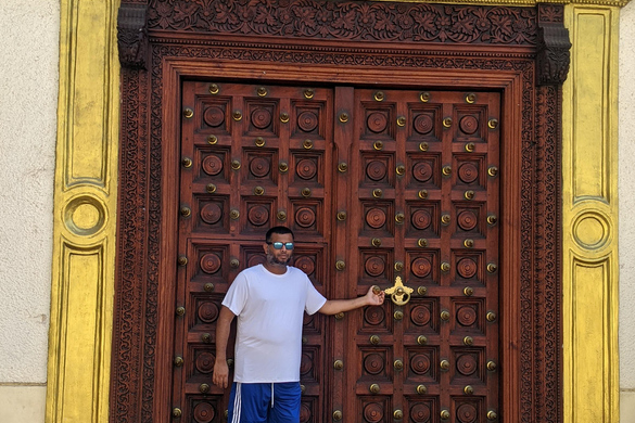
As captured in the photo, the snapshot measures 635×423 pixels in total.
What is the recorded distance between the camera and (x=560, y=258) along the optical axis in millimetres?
5281

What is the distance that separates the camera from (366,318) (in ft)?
17.7

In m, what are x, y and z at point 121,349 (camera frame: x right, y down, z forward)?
(-1.13, 0.79, 5.13)

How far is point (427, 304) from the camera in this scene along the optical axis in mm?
5419

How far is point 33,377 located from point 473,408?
2.60 meters

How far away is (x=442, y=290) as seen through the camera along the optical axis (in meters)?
5.39

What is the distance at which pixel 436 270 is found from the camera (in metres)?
5.43

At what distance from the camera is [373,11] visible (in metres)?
5.39

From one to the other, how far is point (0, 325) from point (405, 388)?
2392 millimetres

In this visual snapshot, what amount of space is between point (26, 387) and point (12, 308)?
459 millimetres

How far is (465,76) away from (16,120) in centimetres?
267

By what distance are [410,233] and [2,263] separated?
2.41 m

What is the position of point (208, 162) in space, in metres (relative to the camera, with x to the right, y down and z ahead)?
(-0.66, -0.30, 5.40)

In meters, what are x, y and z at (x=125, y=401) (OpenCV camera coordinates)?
(-1.10, 1.09, 5.10)

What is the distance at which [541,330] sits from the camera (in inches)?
207

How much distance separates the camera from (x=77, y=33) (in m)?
5.25

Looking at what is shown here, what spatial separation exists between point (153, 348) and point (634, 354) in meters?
2.87

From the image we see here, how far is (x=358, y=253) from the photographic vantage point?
5.40 metres
